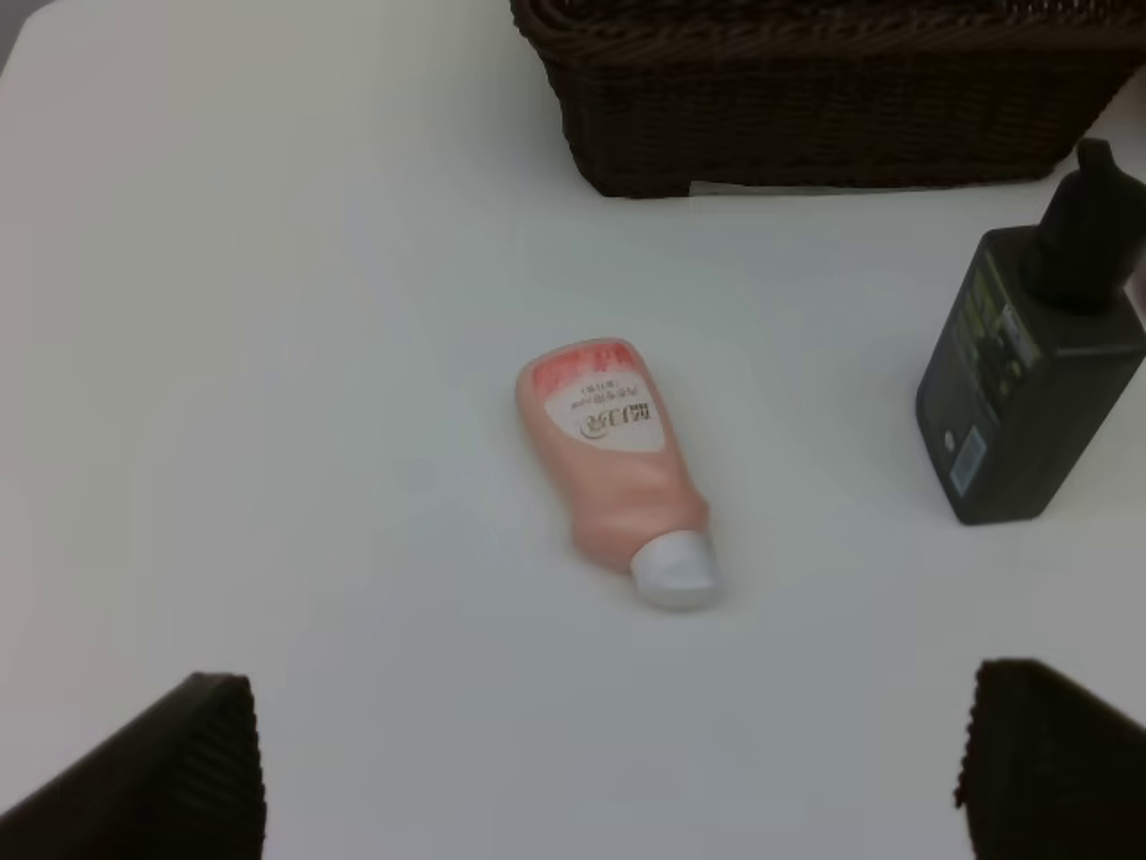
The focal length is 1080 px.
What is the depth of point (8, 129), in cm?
54.1
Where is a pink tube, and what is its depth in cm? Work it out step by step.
Position in the image: (613, 464)
Edge pixels: (565, 506), (682, 456)
Apparent span = √((682 - 565)² + (506 - 456)²) = 127 px
Real span ≈ 4.8 cm
Depth = focal length · real span / apparent span = 1080 · 4.8 / 127 = 40.8 cm
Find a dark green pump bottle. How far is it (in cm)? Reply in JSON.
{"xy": [1032, 386], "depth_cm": 35.3}
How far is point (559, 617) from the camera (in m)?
0.395
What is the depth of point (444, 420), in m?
0.447
